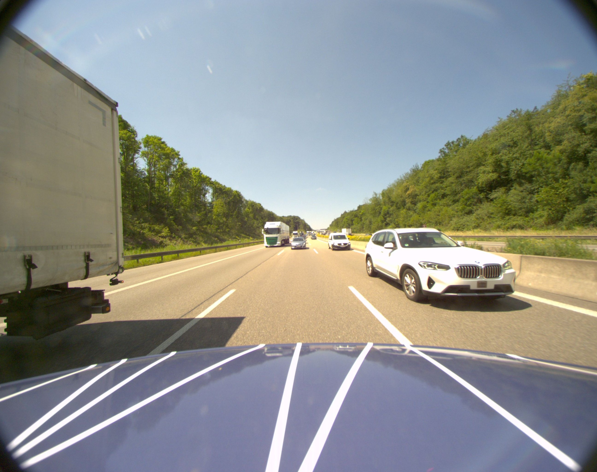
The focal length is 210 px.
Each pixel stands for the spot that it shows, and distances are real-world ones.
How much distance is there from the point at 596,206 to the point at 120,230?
4021 centimetres

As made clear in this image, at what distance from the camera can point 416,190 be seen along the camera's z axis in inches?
3024

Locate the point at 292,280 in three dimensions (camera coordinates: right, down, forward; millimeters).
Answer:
(-254, 1584, 7931)

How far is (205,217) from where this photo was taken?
78027 mm

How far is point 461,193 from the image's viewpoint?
54148 millimetres

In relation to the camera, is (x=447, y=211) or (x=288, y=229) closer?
(x=288, y=229)

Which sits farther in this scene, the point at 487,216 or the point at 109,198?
the point at 487,216

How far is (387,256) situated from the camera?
6.09 metres

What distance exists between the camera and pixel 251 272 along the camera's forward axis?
9843 millimetres

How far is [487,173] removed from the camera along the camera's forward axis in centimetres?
4302

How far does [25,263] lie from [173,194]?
7059 centimetres

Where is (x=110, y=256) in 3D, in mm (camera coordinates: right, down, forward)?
(-3089, 294, 3430)

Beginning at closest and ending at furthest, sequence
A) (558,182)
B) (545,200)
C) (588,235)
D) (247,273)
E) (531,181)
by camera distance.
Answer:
(247,273) → (588,235) → (558,182) → (545,200) → (531,181)

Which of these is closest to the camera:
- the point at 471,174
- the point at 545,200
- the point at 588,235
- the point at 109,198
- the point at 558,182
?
the point at 109,198

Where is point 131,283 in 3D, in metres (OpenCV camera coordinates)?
(-6.84, 1.83, 8.53)

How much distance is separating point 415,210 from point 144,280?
7764cm

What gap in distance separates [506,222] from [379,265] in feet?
136

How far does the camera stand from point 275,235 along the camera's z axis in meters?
31.3

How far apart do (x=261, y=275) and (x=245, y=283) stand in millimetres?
1647

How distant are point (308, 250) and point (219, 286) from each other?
54.2 ft

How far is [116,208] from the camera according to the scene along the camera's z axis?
3.61m

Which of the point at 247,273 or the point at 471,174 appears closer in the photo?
the point at 247,273

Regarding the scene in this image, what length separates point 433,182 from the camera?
70.4 metres
